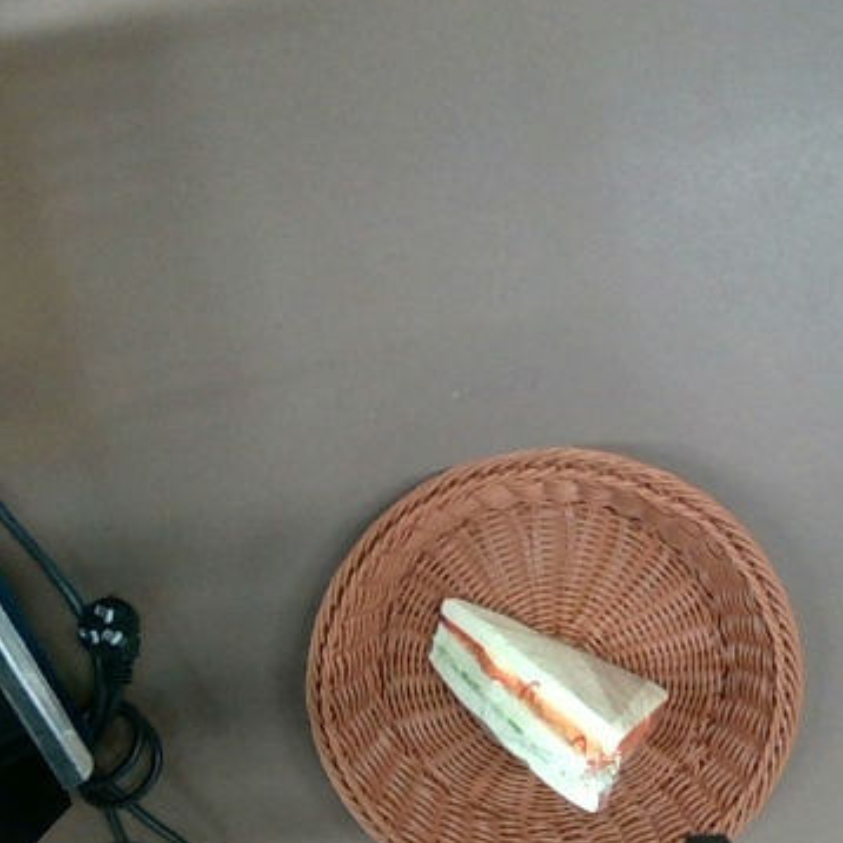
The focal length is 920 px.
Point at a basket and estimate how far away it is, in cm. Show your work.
Pixel: (587, 545)
Edge pixels: (309, 679), (801, 679)
Apparent size = 801 - 309 = 492 px
Actual size ≈ 29.0 cm
Depth = focal length · actual size / apparent size = 920 · 29.0 / 492 = 54.2 cm
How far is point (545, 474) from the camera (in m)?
0.506
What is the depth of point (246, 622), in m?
0.586
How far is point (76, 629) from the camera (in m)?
0.581
